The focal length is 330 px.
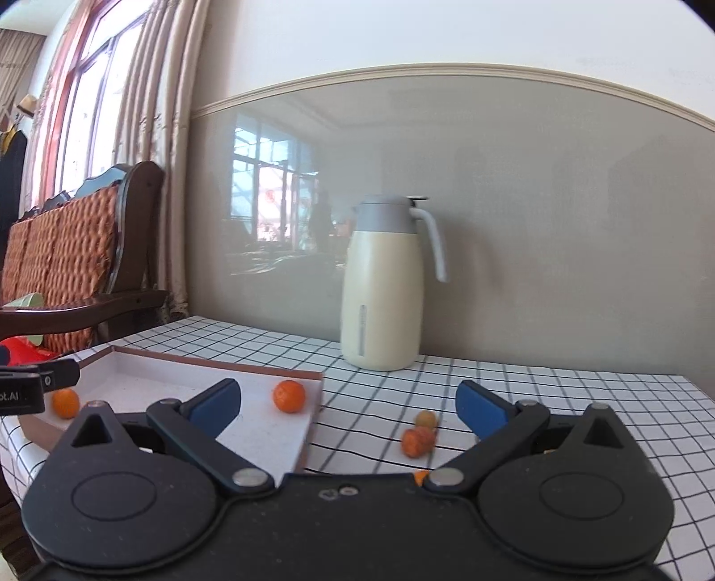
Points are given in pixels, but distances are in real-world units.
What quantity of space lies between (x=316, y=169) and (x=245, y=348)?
0.382 meters

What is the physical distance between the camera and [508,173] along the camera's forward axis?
51.6cm

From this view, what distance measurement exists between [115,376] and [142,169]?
54.1cm

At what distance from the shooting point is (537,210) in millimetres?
509

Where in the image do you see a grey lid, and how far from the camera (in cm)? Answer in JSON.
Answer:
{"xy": [384, 216], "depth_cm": 48.2}

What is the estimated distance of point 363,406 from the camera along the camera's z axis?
0.407 meters

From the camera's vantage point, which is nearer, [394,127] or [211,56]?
[394,127]

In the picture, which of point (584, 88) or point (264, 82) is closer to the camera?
point (584, 88)

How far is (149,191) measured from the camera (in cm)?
69.9

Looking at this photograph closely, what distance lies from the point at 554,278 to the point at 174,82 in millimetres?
1035

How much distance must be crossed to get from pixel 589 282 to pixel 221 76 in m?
1.006

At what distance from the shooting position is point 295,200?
0.674 metres

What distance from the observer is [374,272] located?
49.2 centimetres

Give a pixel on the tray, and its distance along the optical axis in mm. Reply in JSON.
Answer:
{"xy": [257, 435], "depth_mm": 323}

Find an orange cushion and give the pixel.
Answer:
(58, 250)

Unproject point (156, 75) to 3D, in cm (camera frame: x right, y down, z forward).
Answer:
(-56.2, -66.3, 67.9)

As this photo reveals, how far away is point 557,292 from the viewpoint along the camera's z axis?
51.7 cm

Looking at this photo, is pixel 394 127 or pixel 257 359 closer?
pixel 257 359

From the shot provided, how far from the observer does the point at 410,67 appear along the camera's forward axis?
1.760ft

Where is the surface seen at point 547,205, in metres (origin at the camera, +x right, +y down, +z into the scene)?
(0.351, -0.174, 0.500)
